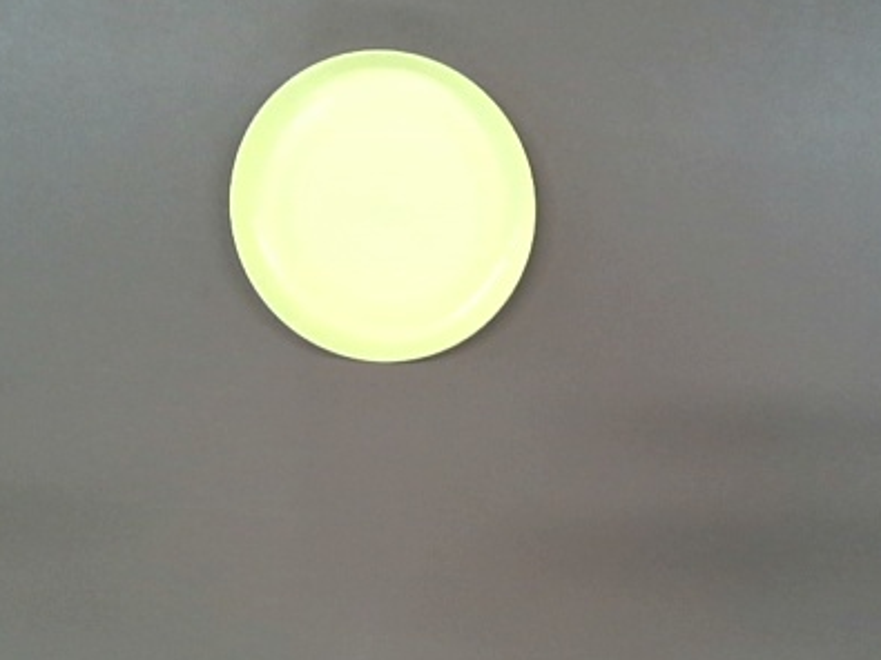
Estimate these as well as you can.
**In this picture, how far from the camera is the yellow plate at (380, 204)? Report lengths in mm.**
536 mm or so.

**Determine the physical width of the yellow plate at (380, 204). Report lengths in mm.**
About 187 mm, judging by the image.

